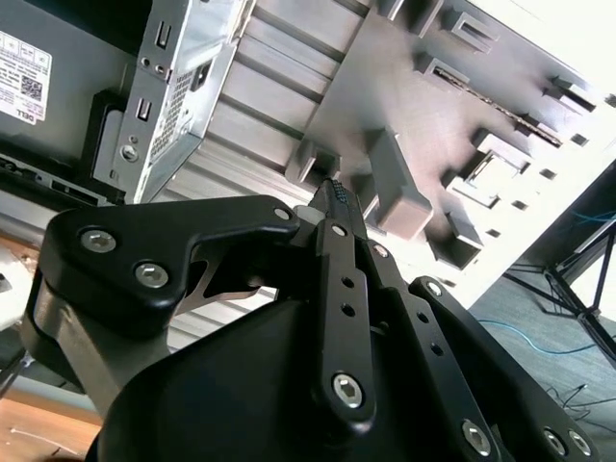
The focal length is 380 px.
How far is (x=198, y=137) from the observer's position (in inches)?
14.32

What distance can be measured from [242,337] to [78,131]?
19.2 centimetres

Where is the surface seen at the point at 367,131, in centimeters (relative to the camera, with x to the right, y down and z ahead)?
(5.6, -9.0, 35.7)

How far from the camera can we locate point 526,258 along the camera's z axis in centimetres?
144.1

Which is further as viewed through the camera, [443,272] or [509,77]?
[443,272]

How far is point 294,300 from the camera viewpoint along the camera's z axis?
0.093m

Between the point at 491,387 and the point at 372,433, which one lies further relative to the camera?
the point at 491,387

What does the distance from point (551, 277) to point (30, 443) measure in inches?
62.28

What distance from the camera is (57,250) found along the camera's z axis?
0.232 feet

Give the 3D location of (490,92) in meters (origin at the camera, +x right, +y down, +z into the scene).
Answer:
(0.162, -0.119, 0.334)

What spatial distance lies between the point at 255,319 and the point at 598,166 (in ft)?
1.392

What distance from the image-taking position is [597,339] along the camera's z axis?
3.579 ft

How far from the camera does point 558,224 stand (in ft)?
4.458

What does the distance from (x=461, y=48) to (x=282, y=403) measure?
0.337 metres

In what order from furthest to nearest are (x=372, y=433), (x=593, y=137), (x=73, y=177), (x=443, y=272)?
(x=443, y=272) → (x=593, y=137) → (x=73, y=177) → (x=372, y=433)

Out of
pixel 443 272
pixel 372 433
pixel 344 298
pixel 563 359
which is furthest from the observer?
pixel 563 359

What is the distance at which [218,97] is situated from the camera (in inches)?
13.93

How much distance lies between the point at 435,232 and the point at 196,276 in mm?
356

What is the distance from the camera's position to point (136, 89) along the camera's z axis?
0.184 m

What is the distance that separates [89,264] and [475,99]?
1.146 ft

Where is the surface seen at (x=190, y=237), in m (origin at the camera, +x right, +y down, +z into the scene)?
(-0.027, 0.002, 0.089)

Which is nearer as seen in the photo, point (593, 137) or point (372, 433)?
point (372, 433)

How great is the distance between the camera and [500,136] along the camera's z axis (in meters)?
0.353
